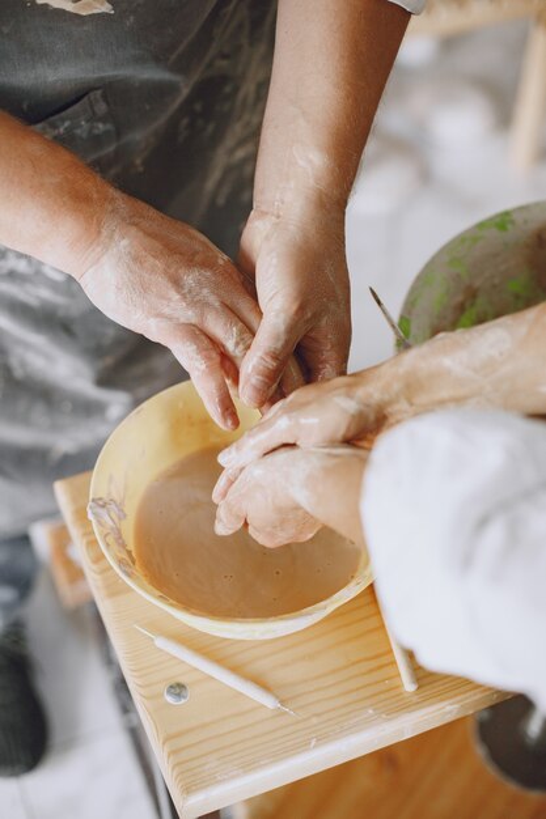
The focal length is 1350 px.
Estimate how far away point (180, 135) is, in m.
1.159
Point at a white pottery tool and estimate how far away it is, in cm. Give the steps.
Pixel: (218, 671)
Edge pixels: (135, 627), (296, 714)
Apparent size = √((296 − 135)² + (714 − 627)²) = 183 px
Real size ≈ 13.2 cm
Distance from the camera = focal length × real size / apparent size = 1350 × 13.2 / 183 = 97.4 cm
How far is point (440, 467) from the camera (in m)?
0.719
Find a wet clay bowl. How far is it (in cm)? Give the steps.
Pixel: (132, 476)
Edge pixels: (119, 424), (274, 636)
Apparent size = √((274 − 119)² + (636 − 424)²) = 263 px
Real size ≈ 20.4 cm
Distance from the camera = focal length × real size / apparent size = 1350 × 20.4 / 263 = 104.7 cm
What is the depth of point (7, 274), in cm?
113.9
